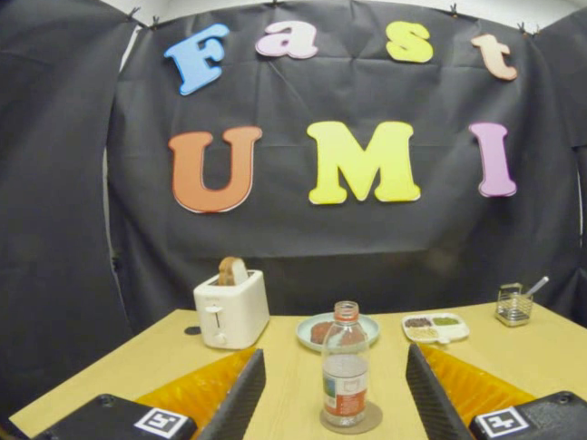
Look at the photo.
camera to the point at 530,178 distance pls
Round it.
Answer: 0.71 m
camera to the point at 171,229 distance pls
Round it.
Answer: 0.89 m
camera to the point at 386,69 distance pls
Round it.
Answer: 0.78 m
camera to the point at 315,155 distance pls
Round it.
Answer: 0.83 m
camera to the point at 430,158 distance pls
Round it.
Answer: 0.77 m
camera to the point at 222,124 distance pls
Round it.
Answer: 0.88 m
